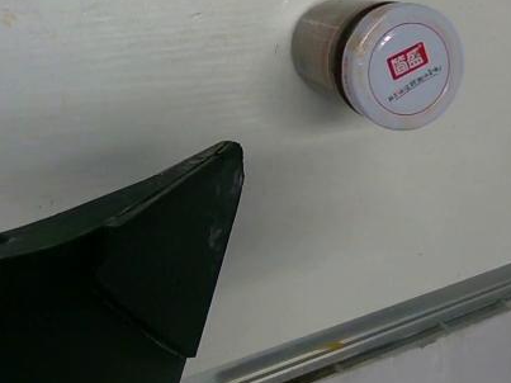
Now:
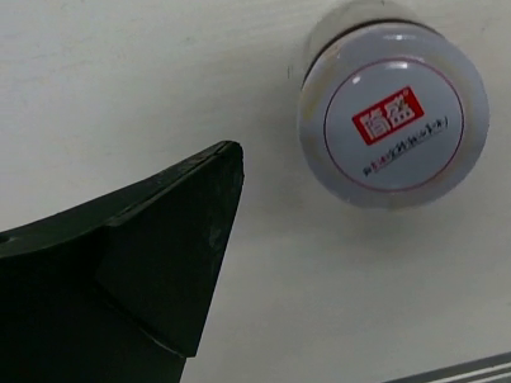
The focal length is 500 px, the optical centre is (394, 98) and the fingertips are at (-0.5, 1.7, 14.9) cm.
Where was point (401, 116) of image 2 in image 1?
[415, 61]
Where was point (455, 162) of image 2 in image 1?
[442, 98]
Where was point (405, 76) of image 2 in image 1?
[419, 35]
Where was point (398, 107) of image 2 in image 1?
[414, 55]
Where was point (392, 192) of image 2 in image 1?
[403, 115]
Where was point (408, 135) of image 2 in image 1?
[418, 75]
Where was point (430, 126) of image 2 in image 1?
[431, 70]
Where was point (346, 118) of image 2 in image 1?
[383, 59]
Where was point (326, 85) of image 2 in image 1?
[374, 35]
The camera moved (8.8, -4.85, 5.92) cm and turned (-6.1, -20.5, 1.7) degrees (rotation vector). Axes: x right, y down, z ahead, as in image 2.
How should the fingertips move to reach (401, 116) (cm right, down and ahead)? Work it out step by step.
Same point in image 1: (415, 61)
Lens distortion: small
Corrected for the turn = (415, 61) rotated by (6.1, 20.5, -1.7) degrees = (605, -3)
Shift in x = 605 - 401 = 204 px
Pixels from centre = 605 - 394 = 211 px
Depth = (focal length * move right - pixels from centre * move ahead) / shift = (500 * 8.8 - 211 * 5.92) / 204 = (4400 - 1249.12) / 204 = 3150.88 / 204 = 15.4 cm
Right of the camera = (x - centre x) * depth / focal length = (401 - 394) * 15.4 / 500 = 0.2 cm
Down from the camera = (y - centre y) * depth / focal length = (116 - 98) * 15.4 / 500 = 0.6 cm
Offset = (right, down, depth) - fingertips = (0.2, 0.6, 15.4) - (-0.5, 1.7, 14.9) = (0.7, -1.1, 0.5) cm
Would closing now pinch that exact spot? maybe
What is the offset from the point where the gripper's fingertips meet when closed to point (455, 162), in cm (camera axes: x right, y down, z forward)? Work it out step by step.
Same point in image 1: (442, 98)
Lens distortion: small
Corrected for the turn = (442, 98) rotated by (6.1, 20.5, -1.7) degrees = (638, 37)
Shift in x = 638 - 455 = 183 px
Pixels from centre = 638 - 394 = 244 px
Depth = (focal length * move right - pixels from centre * move ahead) / shift = (500 * 8.8 - 244 * 5.92) / 183 = (4400 - 1444.48) / 183 = 2955.52 / 183 = 16.2 cm
Right of the camera = (x - centre x) * depth / focal length = (455 - 394) * 16.2 / 500 = 2.0 cm
Down from the camera = (y - centre y) * depth / focal length = (162 - 98) * 16.2 / 500 = 2.1 cm
Offset = (right, down, depth) - fingertips = (2.0, 2.1, 16.2) - (-0.5, 1.7, 14.9) = (2.5, 0.4, 1.3) cm
Would closing now pinch that exact spot? maybe
